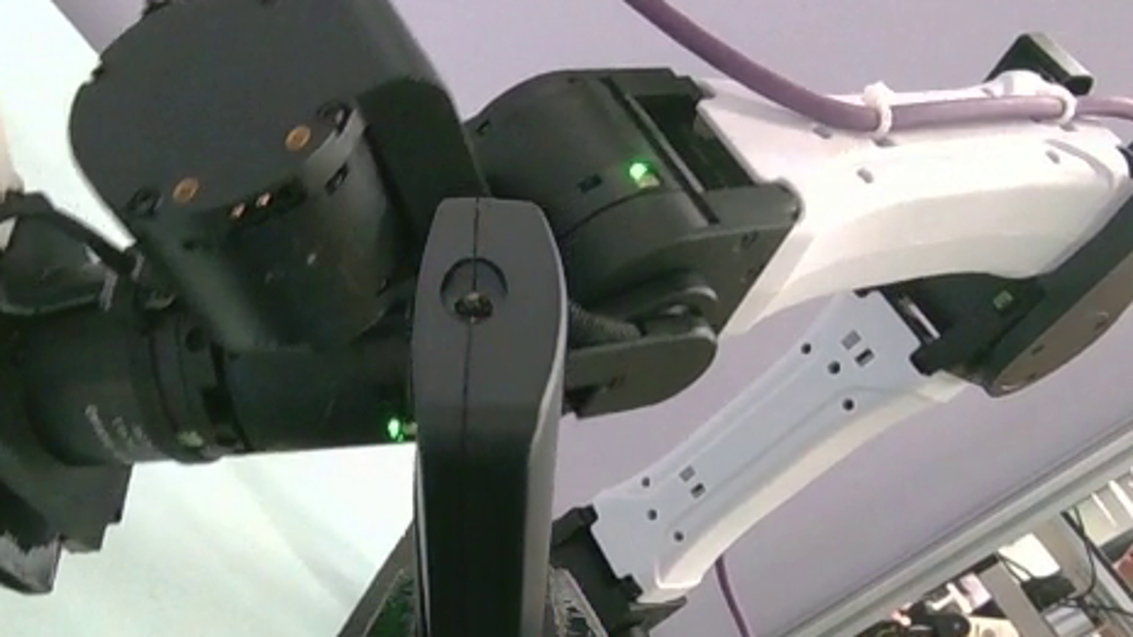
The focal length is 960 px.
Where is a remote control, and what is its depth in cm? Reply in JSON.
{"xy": [492, 464], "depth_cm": 8.8}
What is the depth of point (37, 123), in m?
0.61
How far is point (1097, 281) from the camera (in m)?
0.36
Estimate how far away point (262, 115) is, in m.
0.18
